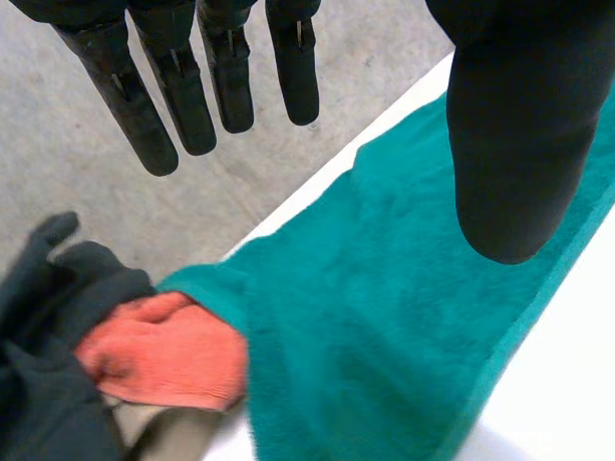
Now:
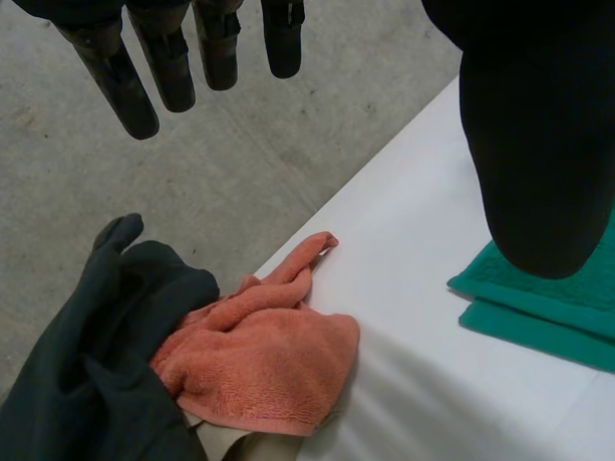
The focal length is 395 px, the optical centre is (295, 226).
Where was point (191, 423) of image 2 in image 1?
[109, 404]
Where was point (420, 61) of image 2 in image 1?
[361, 87]
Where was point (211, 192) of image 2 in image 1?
[156, 200]
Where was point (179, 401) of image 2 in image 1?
[99, 385]
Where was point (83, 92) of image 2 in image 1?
[28, 96]
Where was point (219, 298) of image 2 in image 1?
[151, 294]
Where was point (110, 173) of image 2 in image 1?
[52, 177]
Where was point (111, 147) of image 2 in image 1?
[55, 151]
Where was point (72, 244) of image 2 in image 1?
[7, 247]
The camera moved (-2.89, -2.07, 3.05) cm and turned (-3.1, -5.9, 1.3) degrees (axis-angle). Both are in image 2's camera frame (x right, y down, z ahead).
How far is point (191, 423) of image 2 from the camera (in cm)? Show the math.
In image 1: (109, 404)
Lens distortion: small
Without the rotation = (109, 404) rotated by (3.1, 5.9, -1.3) degrees = (164, 376)
Parallax in y = 376 - 423 = -47 px
Pixels from centre = 376 - 226 = 150 px
Depth = (focal length * move down - pixels from centre * move ahead) / parallax = (395 * (-2.07) - 150 * 3.05) / (-47) = (-817.65 - 457.5) / (-47) = -1275.15 / (-47) = 27.1 cm
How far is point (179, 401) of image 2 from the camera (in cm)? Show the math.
In image 1: (99, 385)
Lens distortion: small
Without the rotation = (99, 385) rotated by (3.1, 5.9, -1.3) degrees = (154, 358)
Parallax in y = 358 - 401 = -43 px
Pixels from centre = 358 - 226 = 132 px
Depth = (focal length * move down - pixels from centre * move ahead) / parallax = (395 * (-2.07) - 132 * 3.05) / (-43) = (-817.65 - 402.6) / (-43) = -1220.25 / (-43) = 28.4 cm
